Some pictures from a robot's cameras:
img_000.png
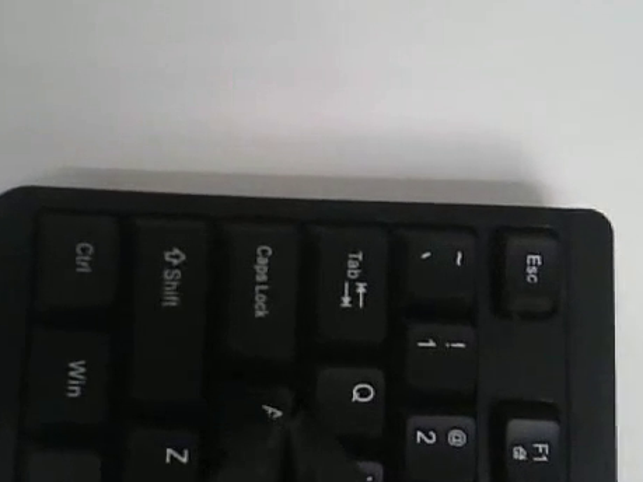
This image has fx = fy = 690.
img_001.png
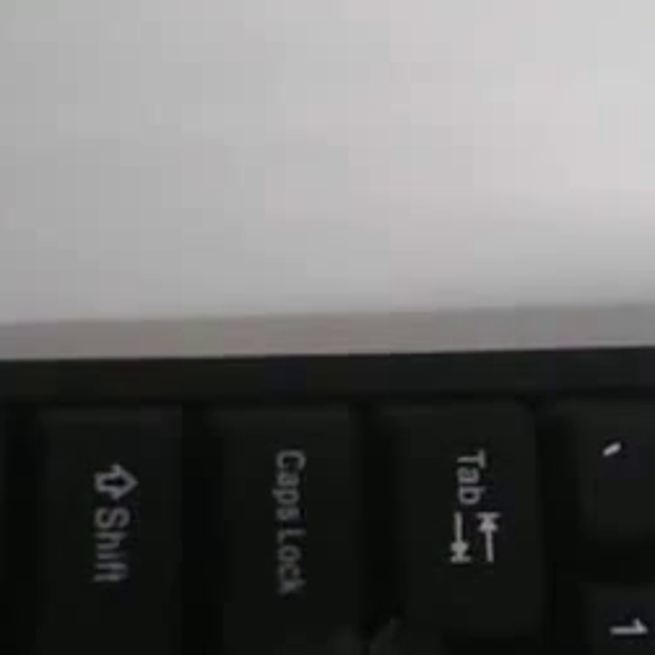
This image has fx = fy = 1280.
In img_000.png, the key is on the left.
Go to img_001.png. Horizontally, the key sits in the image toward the right.
